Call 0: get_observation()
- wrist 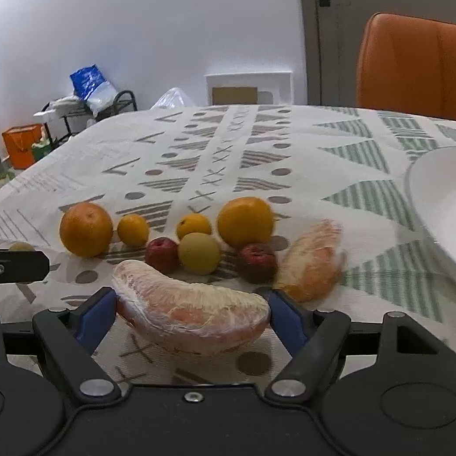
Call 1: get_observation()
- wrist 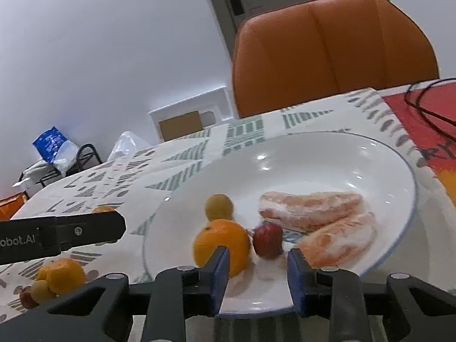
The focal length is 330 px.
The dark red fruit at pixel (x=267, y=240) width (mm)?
about 21 mm

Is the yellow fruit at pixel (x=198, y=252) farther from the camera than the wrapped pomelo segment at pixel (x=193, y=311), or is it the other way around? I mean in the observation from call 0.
the yellow fruit

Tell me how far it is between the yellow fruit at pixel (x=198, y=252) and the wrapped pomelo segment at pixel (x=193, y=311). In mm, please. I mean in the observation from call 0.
about 90 mm

